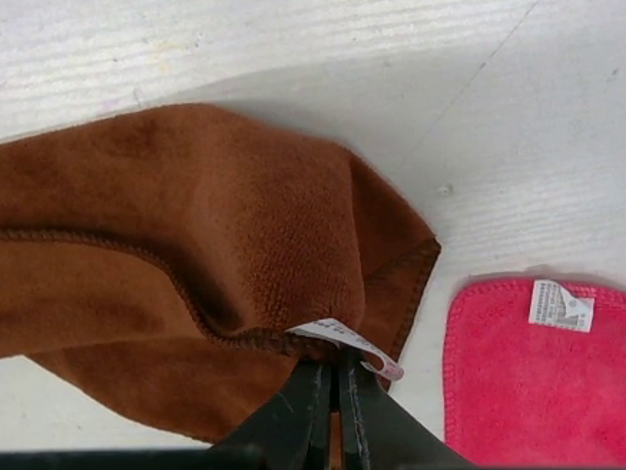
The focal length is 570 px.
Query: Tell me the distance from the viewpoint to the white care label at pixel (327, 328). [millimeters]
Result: About 141 mm.
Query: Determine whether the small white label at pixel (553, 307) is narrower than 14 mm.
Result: No.
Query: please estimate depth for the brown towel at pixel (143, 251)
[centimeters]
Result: About 23.6 cm.
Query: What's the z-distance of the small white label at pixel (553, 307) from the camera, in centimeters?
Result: About 23.6 cm.
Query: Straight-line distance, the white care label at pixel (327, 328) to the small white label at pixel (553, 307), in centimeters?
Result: About 13.3 cm.
